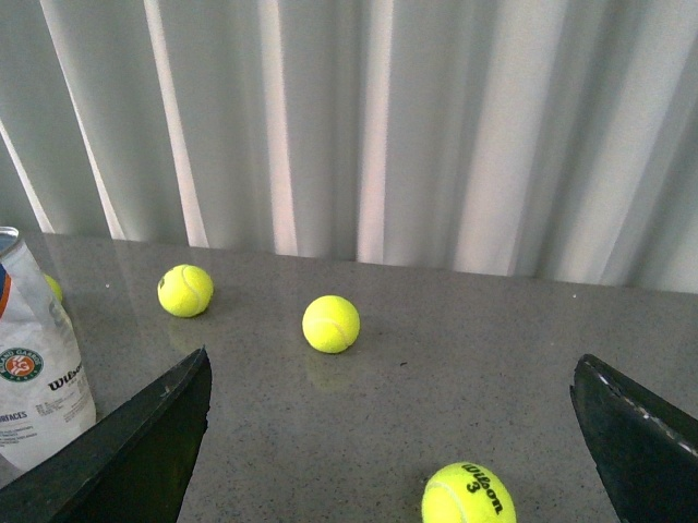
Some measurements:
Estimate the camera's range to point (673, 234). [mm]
642 mm
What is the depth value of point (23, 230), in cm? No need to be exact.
78 cm
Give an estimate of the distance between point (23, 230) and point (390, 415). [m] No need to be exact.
0.75 m
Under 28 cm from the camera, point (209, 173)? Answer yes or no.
No
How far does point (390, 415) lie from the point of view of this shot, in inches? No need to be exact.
17 in
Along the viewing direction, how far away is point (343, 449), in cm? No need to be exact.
41 cm
